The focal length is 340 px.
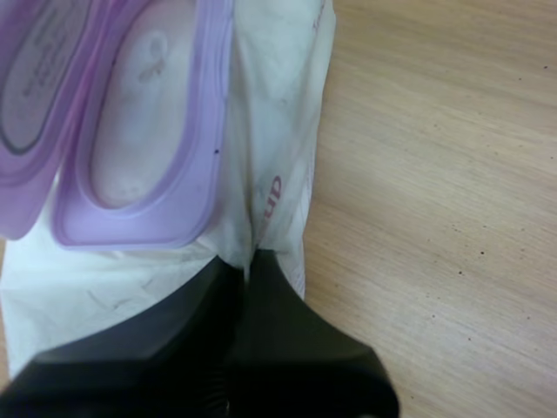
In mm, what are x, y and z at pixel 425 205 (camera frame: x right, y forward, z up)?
(66, 158, 1)

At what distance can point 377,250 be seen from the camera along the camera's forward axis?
0.500 feet

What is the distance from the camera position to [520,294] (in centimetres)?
14.3

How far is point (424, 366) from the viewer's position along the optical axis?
0.137 metres

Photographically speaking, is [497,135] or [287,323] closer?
[287,323]

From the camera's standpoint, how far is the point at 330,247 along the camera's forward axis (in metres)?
0.154

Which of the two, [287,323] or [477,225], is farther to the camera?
[477,225]

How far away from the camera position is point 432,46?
0.609 feet

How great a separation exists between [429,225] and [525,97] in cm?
8.8

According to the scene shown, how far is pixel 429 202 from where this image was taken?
15.8cm

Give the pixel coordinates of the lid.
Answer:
[35,97]

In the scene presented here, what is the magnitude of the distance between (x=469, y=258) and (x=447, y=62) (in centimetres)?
10.7

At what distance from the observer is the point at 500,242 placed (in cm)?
15.0

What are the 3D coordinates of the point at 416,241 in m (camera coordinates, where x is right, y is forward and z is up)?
(0.060, 0.153, -0.015)

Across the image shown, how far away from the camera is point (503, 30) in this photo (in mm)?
186

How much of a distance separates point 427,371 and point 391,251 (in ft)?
0.166

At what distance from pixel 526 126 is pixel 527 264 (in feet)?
0.229

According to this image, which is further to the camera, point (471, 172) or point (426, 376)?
point (471, 172)
